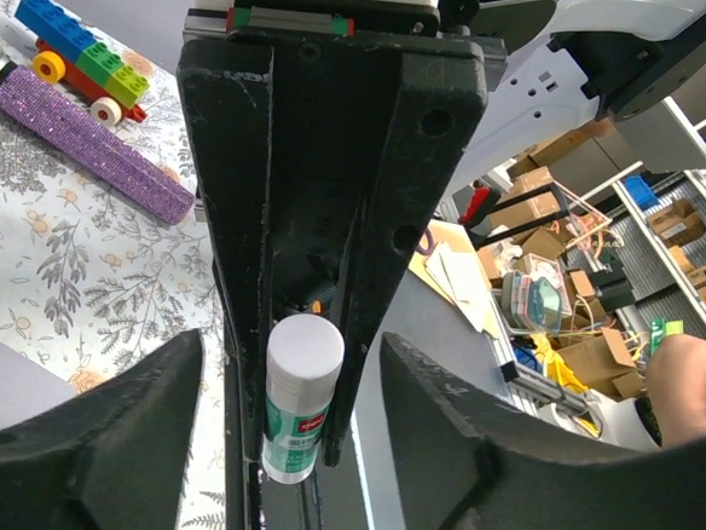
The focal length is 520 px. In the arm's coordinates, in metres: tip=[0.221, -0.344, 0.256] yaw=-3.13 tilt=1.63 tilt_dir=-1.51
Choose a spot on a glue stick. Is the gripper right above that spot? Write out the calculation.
Glue stick: at (306, 339)
Spot straight below the gripper: (288, 343)
Gap right in the image ≈ -0.003 m
Gap up in the image ≈ -0.007 m
Image right, in the arm's axes = (cos(yaw), sin(yaw)) = (cos(-3.13), sin(-3.13)) = (-1.000, -0.012)
Image up, in the arm's axes = (-sin(yaw), cos(yaw)) = (0.012, -1.000)
Move = gap right · image right + gap up · image up = -0.003 · (-1.000, -0.012) + (-0.007) · (0.012, -1.000) = (0.003, 0.007) m
Goal = tip + move = (0.221, -0.344) + (0.003, 0.007) = (0.224, -0.337) m
Length of the move = √(0.003² + 0.007²) = 0.008 m
Lined up (within 0.02 m)? 0.008 < 0.02, so yes
